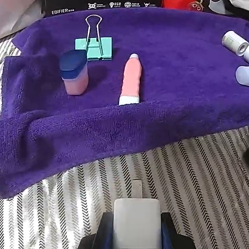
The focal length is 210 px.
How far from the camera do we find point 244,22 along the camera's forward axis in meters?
0.29

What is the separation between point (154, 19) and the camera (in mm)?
280

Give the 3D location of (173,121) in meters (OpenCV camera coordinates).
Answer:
(0.034, -0.003, 0.144)

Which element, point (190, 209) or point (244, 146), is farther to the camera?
point (244, 146)

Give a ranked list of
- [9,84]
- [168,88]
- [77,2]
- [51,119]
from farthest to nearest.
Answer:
[77,2] → [168,88] → [9,84] → [51,119]

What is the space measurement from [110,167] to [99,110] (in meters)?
0.04

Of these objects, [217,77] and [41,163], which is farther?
[217,77]

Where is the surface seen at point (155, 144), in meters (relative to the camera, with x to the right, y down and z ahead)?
(0.023, 0.015, 0.155)

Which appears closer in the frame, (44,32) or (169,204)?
(169,204)

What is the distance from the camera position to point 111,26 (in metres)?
0.27

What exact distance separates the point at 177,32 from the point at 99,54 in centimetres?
13.9

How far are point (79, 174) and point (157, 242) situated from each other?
0.07 m

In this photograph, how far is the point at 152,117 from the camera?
0.451 ft

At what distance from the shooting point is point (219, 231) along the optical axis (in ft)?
0.38

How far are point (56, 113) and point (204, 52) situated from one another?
0.21m

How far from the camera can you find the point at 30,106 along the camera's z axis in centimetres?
14.3

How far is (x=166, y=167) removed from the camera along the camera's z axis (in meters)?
0.15

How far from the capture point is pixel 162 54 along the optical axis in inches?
9.58

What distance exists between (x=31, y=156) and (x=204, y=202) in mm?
121

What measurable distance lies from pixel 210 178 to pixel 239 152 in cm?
4.3

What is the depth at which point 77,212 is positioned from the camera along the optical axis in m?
0.12

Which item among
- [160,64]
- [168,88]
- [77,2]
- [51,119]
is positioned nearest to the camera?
[51,119]

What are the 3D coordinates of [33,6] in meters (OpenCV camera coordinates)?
(-0.157, -0.213, 0.296)
